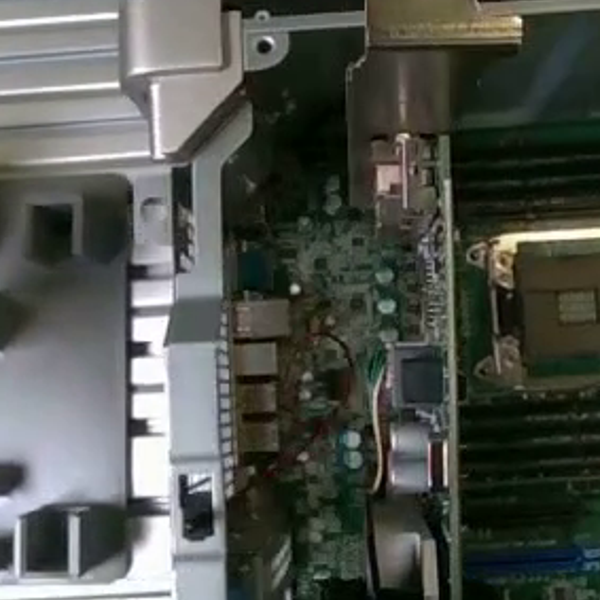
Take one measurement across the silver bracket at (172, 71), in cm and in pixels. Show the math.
Real span ≈ 4.0 cm
Endpoints: (121, 74), (242, 69)
Span in pixels = √((242 − 121)² + (74 − 69)²) = 121 px
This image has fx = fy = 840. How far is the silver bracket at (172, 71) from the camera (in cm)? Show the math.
Depth = focal length × real span ÷ span in pixels = 840 × 4.0 ÷ 121 = 27.8 cm
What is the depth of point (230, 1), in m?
0.27
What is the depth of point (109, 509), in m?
0.41
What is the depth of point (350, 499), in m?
0.40
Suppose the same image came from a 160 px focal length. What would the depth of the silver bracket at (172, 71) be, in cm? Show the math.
Depth = focal length × real span ÷ span in pixels = 160 × 4.0 ÷ 121 = 5.3 cm
